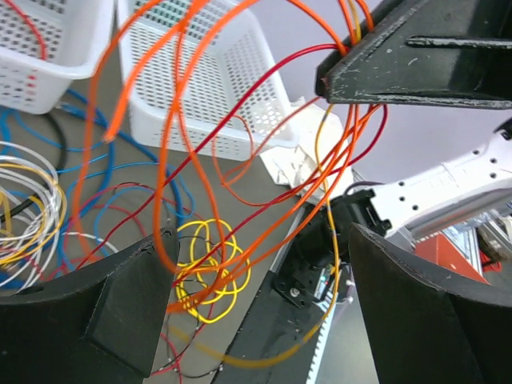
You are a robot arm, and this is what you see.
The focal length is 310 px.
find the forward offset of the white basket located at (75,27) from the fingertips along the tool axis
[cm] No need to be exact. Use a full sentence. In the gripper's forward direction, the gap from the tips to the white basket located at (75,27) measures 36 cm.
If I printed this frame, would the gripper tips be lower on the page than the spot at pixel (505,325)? No.
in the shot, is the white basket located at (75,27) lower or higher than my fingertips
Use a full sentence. The white basket located at (75,27) is higher in the shot.
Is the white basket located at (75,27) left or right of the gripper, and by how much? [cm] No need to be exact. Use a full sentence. Compared with the fingertips, the white basket located at (75,27) sits off to the side by 26 cm left.
